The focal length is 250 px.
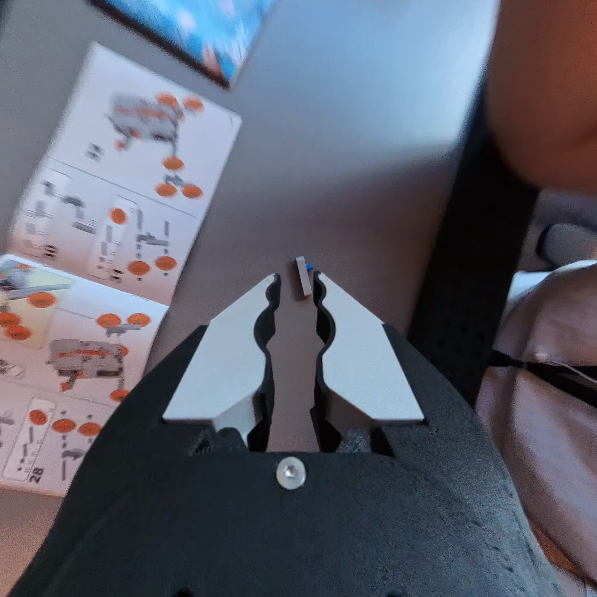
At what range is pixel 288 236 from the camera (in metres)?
0.245

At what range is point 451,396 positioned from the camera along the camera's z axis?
6.9 centimetres

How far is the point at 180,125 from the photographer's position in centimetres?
22.0

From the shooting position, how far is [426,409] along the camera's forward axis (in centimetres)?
6.5

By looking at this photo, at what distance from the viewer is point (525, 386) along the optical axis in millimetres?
276

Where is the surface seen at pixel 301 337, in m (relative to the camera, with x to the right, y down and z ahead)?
(0.003, 0.039, 0.253)

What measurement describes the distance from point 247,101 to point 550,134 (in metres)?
0.266

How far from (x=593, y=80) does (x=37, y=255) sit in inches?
16.68

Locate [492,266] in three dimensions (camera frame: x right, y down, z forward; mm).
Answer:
(210, -35, 271)

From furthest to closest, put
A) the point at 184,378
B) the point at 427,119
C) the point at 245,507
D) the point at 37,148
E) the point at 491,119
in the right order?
the point at 427,119
the point at 491,119
the point at 37,148
the point at 184,378
the point at 245,507

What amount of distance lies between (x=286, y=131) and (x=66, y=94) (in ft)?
0.590

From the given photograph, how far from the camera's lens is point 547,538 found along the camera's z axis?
0.796ft

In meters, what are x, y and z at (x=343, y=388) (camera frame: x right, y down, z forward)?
(0.013, 0.026, 0.071)

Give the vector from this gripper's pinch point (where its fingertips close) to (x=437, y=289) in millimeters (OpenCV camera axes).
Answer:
(147, 5, 110)

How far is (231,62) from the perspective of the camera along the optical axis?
223mm

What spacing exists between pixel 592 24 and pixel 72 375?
1.407 ft

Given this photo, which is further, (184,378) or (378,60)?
(378,60)

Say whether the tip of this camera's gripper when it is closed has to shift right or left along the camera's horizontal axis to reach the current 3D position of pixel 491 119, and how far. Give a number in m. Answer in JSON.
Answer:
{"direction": "right", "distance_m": 0.185}

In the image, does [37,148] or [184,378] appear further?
[37,148]

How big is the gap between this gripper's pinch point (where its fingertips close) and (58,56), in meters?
0.266

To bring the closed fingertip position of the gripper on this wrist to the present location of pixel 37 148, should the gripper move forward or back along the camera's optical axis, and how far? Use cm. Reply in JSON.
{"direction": "forward", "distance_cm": 4.7}

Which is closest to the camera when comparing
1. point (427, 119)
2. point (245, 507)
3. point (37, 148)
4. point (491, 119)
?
point (245, 507)

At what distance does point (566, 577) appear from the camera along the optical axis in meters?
0.211

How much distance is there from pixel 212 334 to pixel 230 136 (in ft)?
0.706

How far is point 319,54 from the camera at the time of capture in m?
0.244

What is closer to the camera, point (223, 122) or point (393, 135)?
point (223, 122)

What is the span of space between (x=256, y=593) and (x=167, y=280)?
0.219m
